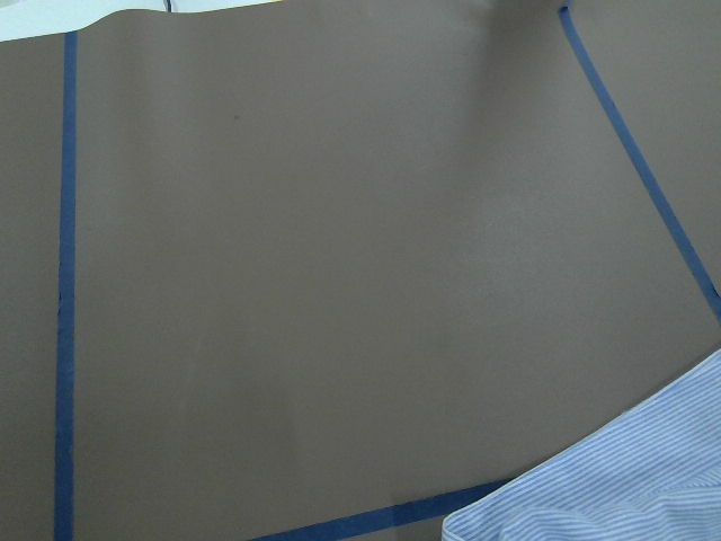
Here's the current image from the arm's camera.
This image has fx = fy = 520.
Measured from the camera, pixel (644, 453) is 28.8 cm away.
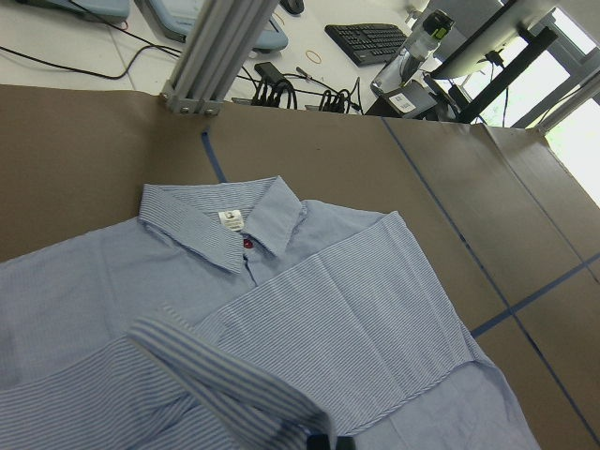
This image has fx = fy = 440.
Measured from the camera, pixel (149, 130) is 46.9 cm away.
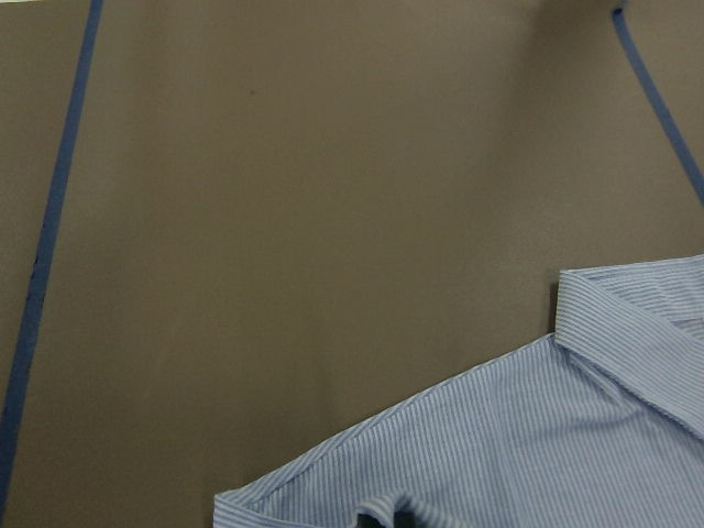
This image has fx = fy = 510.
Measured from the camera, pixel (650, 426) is 24.9 cm away.
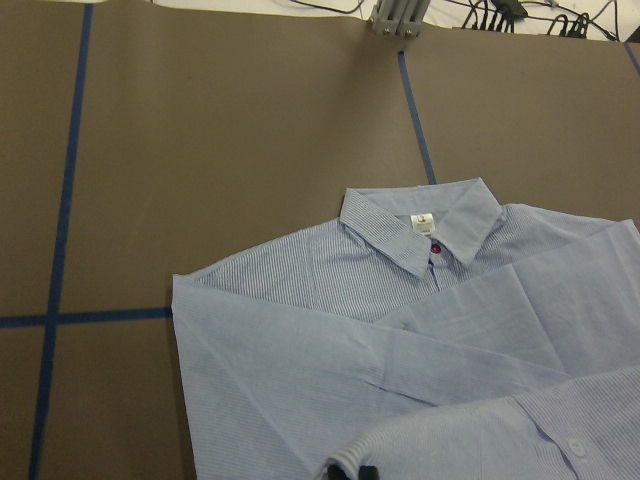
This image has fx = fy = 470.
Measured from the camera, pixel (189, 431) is 39.2 cm away.
